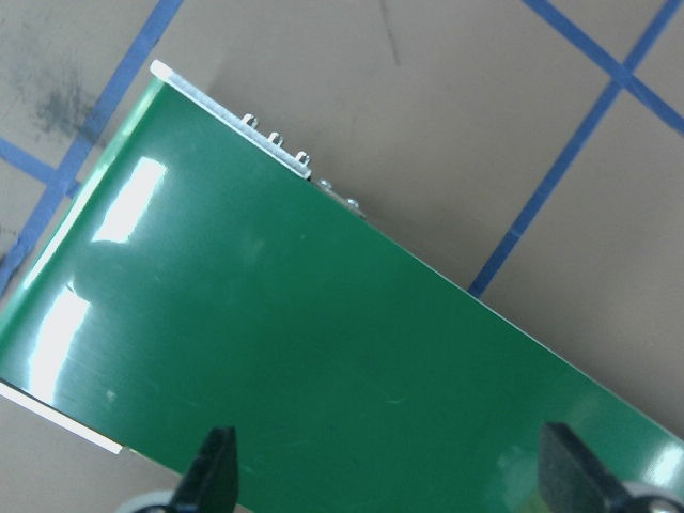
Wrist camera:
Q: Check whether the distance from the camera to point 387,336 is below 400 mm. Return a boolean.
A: true
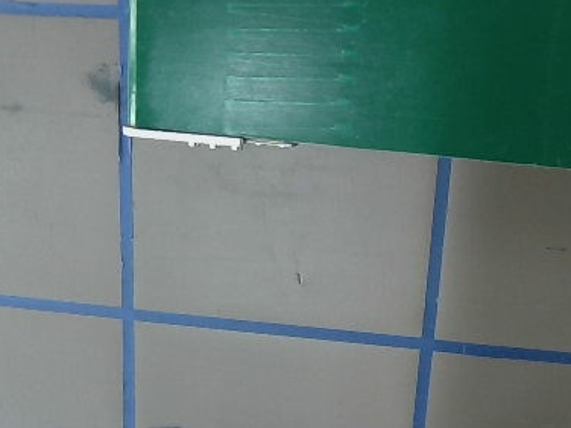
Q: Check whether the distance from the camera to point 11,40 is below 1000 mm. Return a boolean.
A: true
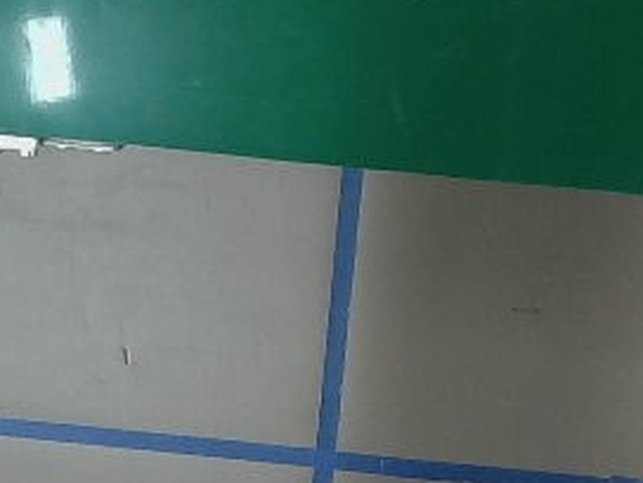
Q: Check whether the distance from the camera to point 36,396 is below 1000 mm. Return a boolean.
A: true
